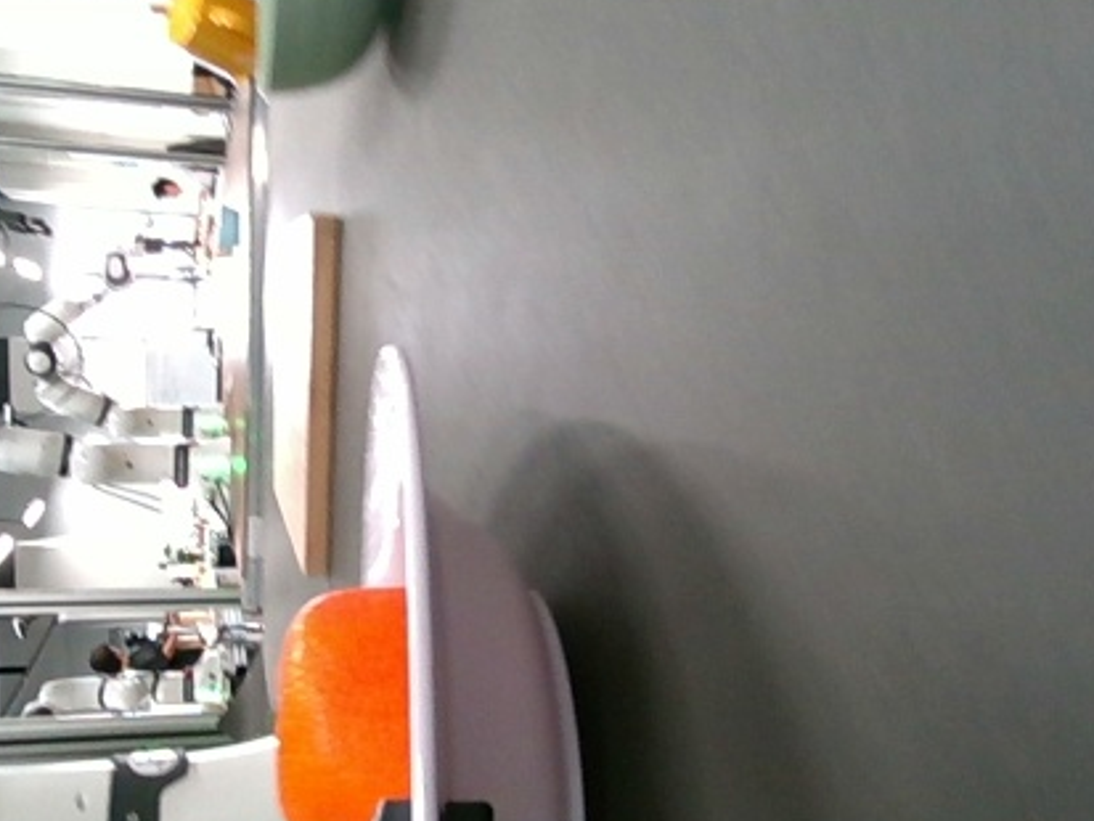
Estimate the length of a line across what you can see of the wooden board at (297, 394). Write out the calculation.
Physical size ~ 23.2 cm
Edges: (293, 543), (304, 215)
Size in the image = sqrt((304 - 293)**2 + (543 - 215)**2) = 328 px
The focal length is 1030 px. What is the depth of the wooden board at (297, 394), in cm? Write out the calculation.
Depth = focal length * physical size / size in the image = 1030 * 23.2 / 328 = 72.9 cm
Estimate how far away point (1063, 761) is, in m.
0.10
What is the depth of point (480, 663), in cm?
17.8
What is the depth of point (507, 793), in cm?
16.9
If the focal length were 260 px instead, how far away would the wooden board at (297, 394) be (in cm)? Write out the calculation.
Depth = focal length * physical size / size in the image = 260 * 23.2 / 328 = 18.4 cm
